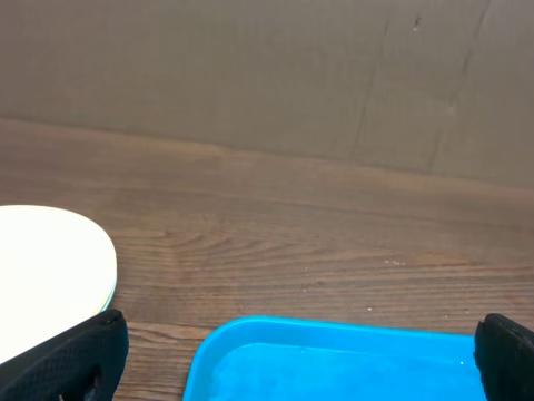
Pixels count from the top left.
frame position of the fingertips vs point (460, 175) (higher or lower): lower
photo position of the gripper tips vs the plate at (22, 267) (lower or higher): lower
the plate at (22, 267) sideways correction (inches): 9 to the left
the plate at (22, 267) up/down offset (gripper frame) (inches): 4 down
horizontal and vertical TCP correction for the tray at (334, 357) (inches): 1 to the right; 6 down
